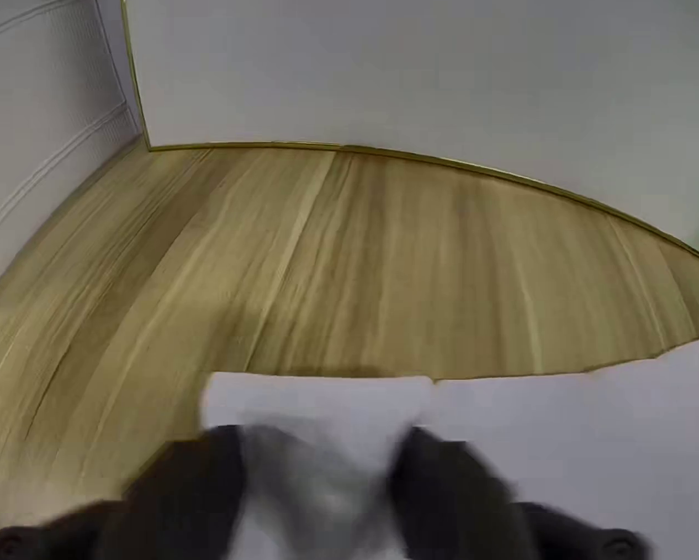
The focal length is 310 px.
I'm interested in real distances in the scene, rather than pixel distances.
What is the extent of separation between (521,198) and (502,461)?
0.21 meters

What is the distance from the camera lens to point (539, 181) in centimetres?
25.3

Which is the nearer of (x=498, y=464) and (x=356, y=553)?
(x=356, y=553)

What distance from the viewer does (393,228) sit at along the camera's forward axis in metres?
0.20

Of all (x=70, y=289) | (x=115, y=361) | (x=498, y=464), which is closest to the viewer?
(x=498, y=464)

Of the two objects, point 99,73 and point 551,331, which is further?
point 99,73

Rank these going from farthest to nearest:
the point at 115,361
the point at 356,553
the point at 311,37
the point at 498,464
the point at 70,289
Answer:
the point at 311,37, the point at 70,289, the point at 115,361, the point at 498,464, the point at 356,553

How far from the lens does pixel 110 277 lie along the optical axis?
0.17 metres

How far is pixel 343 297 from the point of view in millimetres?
165

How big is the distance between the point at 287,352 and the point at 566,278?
18.8 centimetres

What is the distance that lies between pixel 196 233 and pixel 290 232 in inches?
2.55

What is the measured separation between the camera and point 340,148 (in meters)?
0.27

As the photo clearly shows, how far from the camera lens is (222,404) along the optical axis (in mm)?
118

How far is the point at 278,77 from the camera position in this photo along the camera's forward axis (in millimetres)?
226

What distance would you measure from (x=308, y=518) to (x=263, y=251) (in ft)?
0.47

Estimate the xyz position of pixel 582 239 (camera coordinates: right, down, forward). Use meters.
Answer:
(0.194, -0.036, 0.217)

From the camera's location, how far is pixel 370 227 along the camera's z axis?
202 mm

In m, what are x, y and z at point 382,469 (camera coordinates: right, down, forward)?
(0.014, 0.071, 0.105)

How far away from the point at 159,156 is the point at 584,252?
39.8 centimetres

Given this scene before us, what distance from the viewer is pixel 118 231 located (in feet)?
0.64

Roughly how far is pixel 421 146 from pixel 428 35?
9.6cm

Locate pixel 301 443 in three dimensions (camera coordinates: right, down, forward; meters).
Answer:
(-0.018, 0.063, 0.109)

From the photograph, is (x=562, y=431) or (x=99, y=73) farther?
(x=99, y=73)
